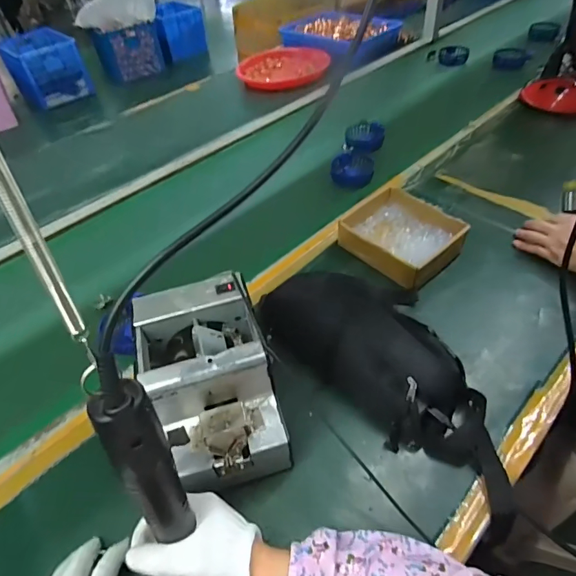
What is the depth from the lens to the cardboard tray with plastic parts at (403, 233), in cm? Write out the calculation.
Opposite edges: (353, 209), (444, 269)
Real size across the view: about 17.7 cm
Size in pixels = sqrt((444 - 353)^2 + (269 - 209)^2) = 109 px
Focal length: about 410 px
Distance = focal length * real size / size in pixels = 410 * 17.7 / 109 = 66.6 cm
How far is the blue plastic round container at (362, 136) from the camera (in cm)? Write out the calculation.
Opposite edges: (344, 136), (384, 136)
Real size across the view: about 9.0 cm
Size in pixels = 384 - 344 = 40 px
Distance = focal length * real size / size in pixels = 410 * 9.0 / 40 = 92.2 cm
